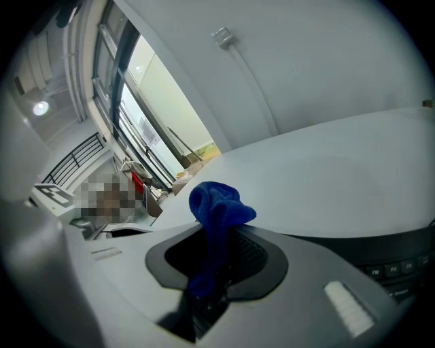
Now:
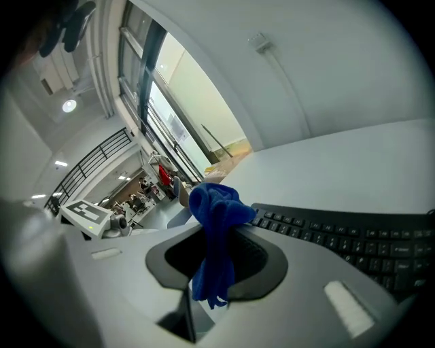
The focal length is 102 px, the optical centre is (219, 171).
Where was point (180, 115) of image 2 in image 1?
[150, 119]
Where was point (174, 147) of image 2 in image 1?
[146, 153]
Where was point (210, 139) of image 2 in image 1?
[180, 143]
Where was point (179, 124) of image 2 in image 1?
[149, 127]
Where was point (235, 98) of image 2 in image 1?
[199, 98]
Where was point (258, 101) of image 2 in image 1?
[222, 100]
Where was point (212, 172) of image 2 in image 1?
[181, 176]
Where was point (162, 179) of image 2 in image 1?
[135, 188]
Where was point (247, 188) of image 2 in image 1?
hidden
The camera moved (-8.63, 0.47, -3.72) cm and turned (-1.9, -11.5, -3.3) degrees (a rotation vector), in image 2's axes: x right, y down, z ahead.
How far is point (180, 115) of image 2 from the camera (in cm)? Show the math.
Match in image 1: (150, 119)
Lens distortion: too large to triangulate
Depth by eye ≈ 134.9 cm
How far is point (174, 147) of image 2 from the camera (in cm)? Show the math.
Match in image 1: (146, 153)
Lens distortion: too large to triangulate
Depth by eye ≈ 209.1 cm
